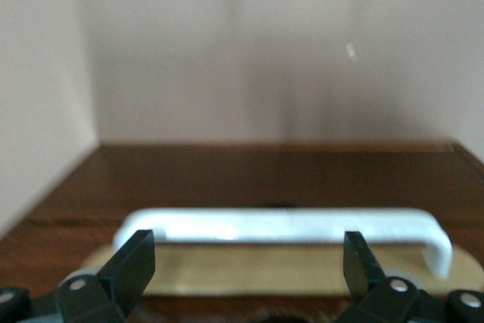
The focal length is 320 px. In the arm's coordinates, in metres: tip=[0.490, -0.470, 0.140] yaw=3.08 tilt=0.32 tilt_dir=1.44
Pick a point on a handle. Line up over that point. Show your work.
Handle: at (265, 226)
Going straight down, the gripper lands at: (261, 127)
Error right in the picture ≈ 0.008 m
Error up in the picture ≈ 0.012 m, ignoring height (the point only appears below the landing spot because of the viewpoint)
Picture right, in the arm's axes = (cos(yaw), sin(yaw)) = (cos(3.08), sin(3.08)) = (-0.998, 0.062)
Picture up, in the arm's axes = (-sin(yaw), cos(yaw)) = (-0.062, -0.998)
Move = error right * picture right + error up * picture up = 0.008 * (-0.998, 0.062) + 0.012 * (-0.062, -0.998) = (-0.009, -0.011) m
Target = tip + move = (0.490, -0.470) + (-0.009, -0.011) = (0.481, -0.481) m
Distance to move = sqrt((-0.009)^2 + (-0.011)^2) = 0.014 m
Lined up already (within 0.02 m)? 0.014 < 0.02, so yes
